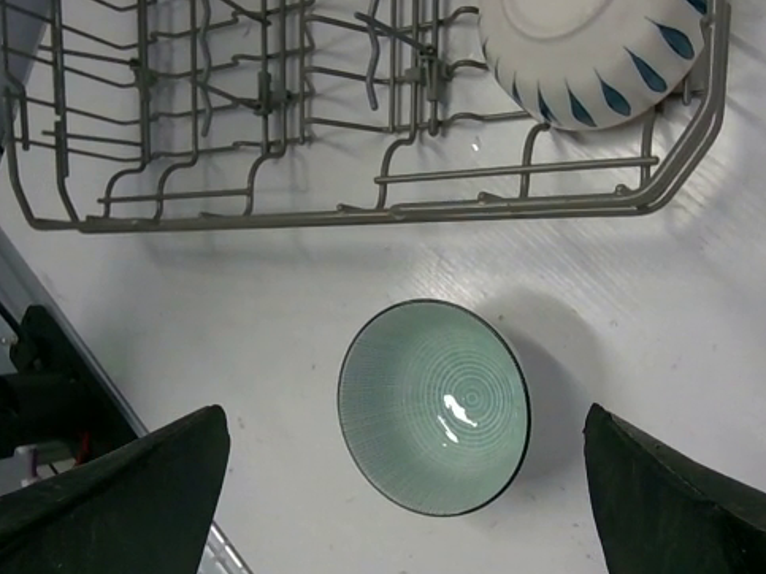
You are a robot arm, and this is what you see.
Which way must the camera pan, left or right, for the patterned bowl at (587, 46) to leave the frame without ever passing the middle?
left
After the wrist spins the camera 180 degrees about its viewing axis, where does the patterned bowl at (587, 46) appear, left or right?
left
